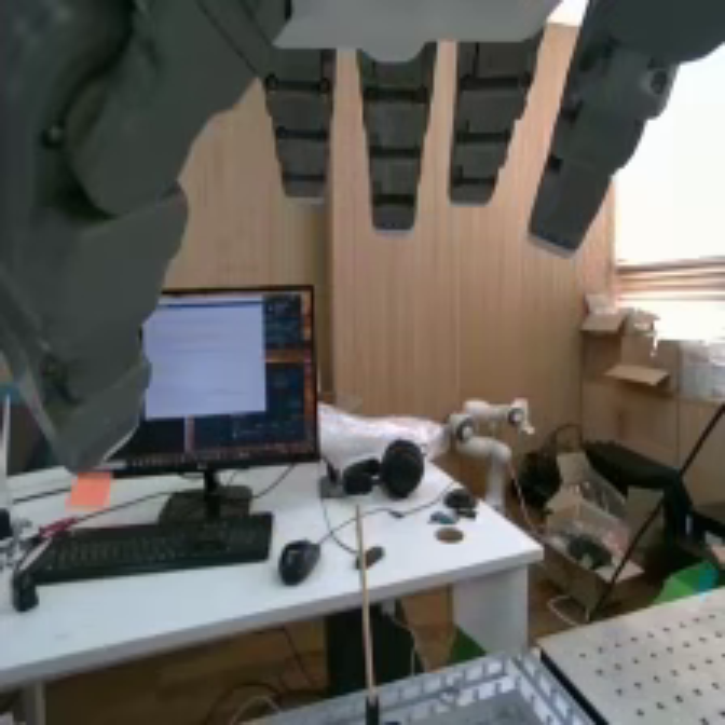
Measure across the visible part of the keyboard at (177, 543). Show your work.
Actual size ≈ 42.7 cm
Edge pixels: (38, 559), (270, 534)
Apparent size = √((270 − 38)² + (559 − 534)²) = 233 px
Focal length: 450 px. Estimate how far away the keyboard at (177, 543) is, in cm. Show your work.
Distance from the camera = focal length × actual size / apparent size = 450 × 42.7 / 233 = 82.5 cm
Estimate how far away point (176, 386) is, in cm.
101.0
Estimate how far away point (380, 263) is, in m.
2.671
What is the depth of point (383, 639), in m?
1.122
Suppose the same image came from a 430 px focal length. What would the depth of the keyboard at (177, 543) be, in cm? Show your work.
Distance from the camera = focal length × actual size / apparent size = 430 × 42.7 / 233 = 78.8 cm
